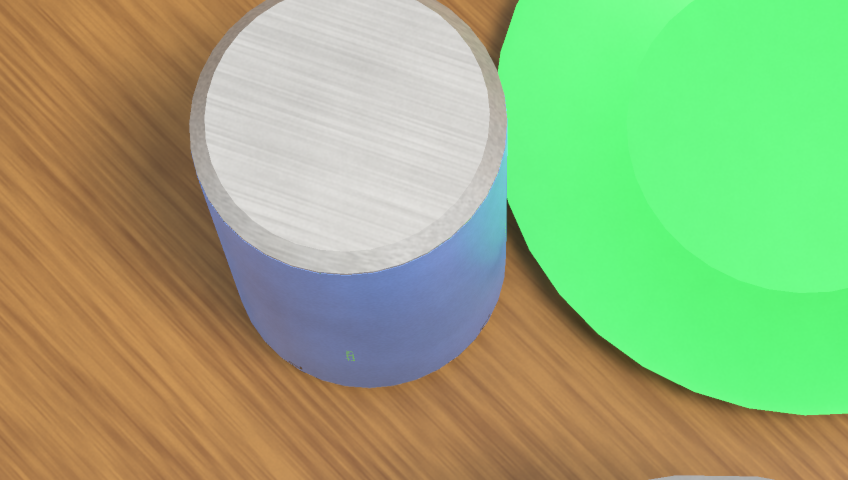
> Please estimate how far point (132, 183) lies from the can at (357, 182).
It's about 5.4 inches.
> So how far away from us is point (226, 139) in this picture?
It's 21.2 inches away.
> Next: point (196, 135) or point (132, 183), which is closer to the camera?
Point (196, 135) is closest.
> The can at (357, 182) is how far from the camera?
Maybe 21.0 inches.
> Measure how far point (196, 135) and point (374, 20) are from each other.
Looks like 2.0 inches.
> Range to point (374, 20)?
Looks like 21.5 inches.
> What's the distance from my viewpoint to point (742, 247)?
The depth is 25.1 inches.
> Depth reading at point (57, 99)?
It's about 26.1 inches away.
